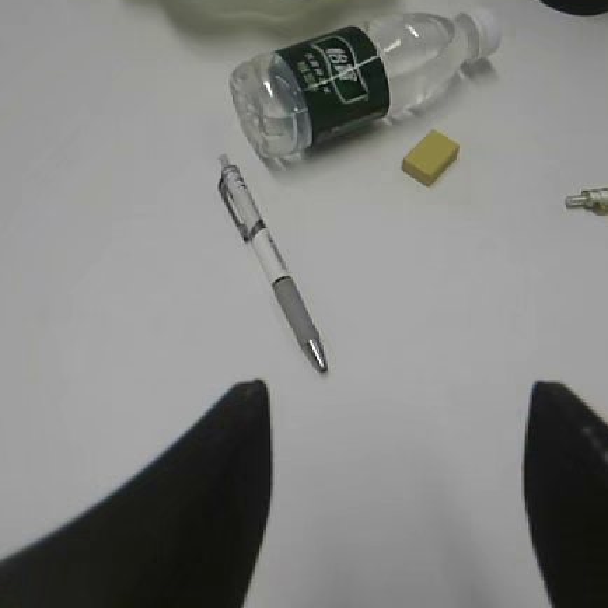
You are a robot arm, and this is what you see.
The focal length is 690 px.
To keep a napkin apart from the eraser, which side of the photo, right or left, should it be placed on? left
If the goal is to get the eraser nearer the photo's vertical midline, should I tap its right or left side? right
